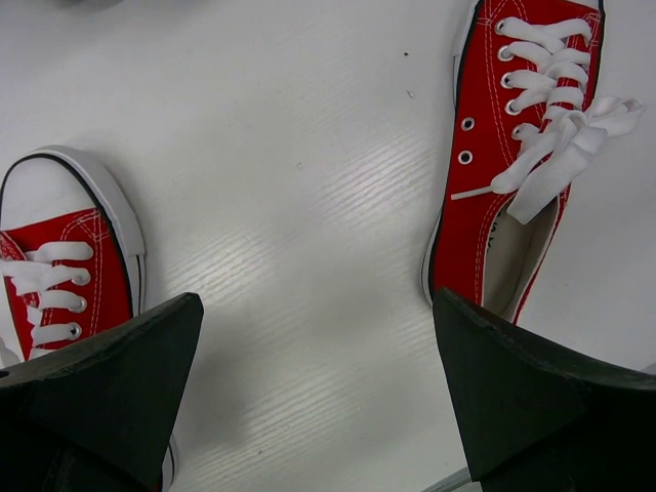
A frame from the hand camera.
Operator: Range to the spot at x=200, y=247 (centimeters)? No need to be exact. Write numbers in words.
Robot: Twenty-nine centimetres
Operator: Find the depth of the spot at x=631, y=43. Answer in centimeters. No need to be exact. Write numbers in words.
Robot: Twenty-seven centimetres
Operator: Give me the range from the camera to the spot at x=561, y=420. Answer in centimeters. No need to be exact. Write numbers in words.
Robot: Seven centimetres
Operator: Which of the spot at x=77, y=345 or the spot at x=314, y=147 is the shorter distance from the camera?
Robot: The spot at x=77, y=345
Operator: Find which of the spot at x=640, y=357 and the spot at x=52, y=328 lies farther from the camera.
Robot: The spot at x=640, y=357
